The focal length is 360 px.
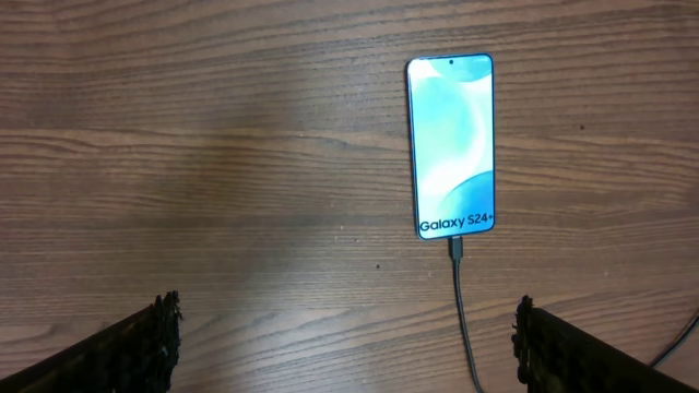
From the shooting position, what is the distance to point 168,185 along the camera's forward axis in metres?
0.289

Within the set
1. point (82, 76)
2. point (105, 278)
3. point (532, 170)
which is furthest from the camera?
point (532, 170)

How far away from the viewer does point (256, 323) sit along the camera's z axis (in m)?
0.325

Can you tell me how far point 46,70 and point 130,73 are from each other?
0.058 meters

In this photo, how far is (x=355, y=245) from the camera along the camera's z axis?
0.323m

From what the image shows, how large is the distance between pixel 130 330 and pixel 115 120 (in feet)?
0.836

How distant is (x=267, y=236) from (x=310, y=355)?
126 mm

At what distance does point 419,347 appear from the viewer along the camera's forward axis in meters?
0.356

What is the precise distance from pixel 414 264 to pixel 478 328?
10.3 cm

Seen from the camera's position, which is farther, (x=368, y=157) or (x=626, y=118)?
(x=626, y=118)

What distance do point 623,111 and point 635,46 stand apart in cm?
5.9

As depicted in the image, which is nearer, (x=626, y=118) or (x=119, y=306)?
(x=119, y=306)

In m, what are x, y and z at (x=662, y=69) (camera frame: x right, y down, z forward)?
(0.294, -0.121, 0.331)

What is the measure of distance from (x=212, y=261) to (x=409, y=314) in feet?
0.624

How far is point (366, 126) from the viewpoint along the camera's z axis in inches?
11.90

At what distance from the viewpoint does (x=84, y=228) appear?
0.286 m

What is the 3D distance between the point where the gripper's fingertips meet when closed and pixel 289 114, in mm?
226

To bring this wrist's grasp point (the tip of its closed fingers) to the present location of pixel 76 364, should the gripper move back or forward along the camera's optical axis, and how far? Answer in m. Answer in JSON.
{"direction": "back", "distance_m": 0.033}

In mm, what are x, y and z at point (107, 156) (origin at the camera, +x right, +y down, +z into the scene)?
(-192, -32, 278)

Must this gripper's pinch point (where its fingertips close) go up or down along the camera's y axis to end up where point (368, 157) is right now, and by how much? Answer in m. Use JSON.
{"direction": "up", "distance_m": 0.068}

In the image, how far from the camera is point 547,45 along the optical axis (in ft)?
1.020

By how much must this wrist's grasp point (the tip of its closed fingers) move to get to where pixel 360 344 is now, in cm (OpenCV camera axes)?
(1.1, 11.0, 25.0)

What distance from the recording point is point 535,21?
30.5 centimetres

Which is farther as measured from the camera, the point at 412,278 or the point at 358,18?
the point at 412,278

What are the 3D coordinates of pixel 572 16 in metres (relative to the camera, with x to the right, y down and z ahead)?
(0.196, -0.159, 0.309)

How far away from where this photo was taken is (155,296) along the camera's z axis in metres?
0.306

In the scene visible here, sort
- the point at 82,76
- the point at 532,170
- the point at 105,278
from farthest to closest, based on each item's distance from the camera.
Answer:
the point at 532,170
the point at 105,278
the point at 82,76
